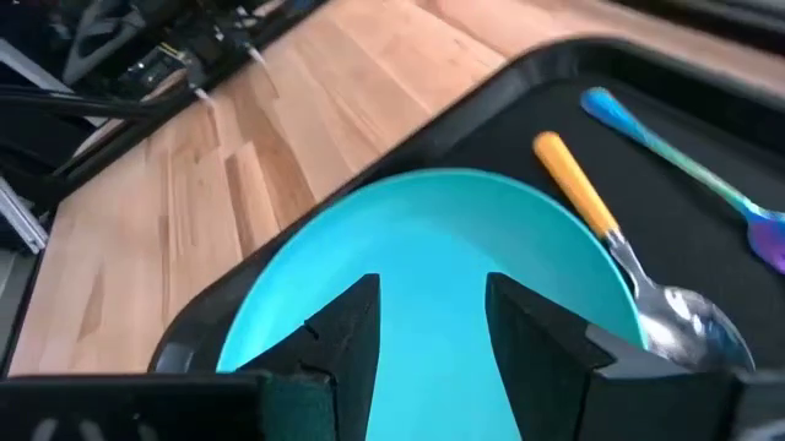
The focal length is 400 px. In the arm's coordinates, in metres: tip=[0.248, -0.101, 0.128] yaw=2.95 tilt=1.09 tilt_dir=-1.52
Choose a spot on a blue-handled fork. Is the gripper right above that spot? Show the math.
Blue-handled fork: pixel (662, 141)
Where the gripper would land: (531, 407)
Error right in the picture ≈ 0.113 m
Error up in the picture ≈ 0.145 m
Picture right, in the arm's axes = (cos(yaw), sin(yaw)) = (cos(2.95), sin(2.95)) = (-0.982, 0.190)
Picture up, in the arm's axes = (-sin(yaw), cos(yaw)) = (-0.190, -0.982)
Move = error right × picture right + error up × picture up = 0.113 × (-0.982, 0.190) + 0.145 × (-0.190, -0.982) = (-0.139, -0.121) m
Goal = tip + move = (0.248, -0.101) + (-0.139, -0.121) = (0.109, -0.222) m
Distance to move = √((-0.139)² + (-0.121)²) = 0.184 m
Lined up (within 0.02 m)? 0.184 ≥ 0.02, so no
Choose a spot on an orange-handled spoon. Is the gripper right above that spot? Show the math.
Orange-handled spoon: pixel (577, 184)
Where the gripper would land: (531, 407)
Error right in the picture ≈ 0.057 m
Error up in the picture ≈ 0.127 m
Picture right, in the arm's axes = (cos(yaw), sin(yaw)) = (cos(2.95), sin(2.95)) = (-0.982, 0.190)
Picture up, in the arm's axes = (-sin(yaw), cos(yaw)) = (-0.190, -0.982)
Move = error right × picture right + error up × picture up = 0.057 × (-0.982, 0.190) + 0.127 × (-0.190, -0.982) = (-0.080, -0.114) m
Goal = tip + move = (0.248, -0.101) + (-0.080, -0.114) = (0.168, -0.215) m
Distance to move = √((-0.080)² + (-0.114)²) = 0.139 m
Lined up (within 0.02 m)? 0.139 ≥ 0.02, so no
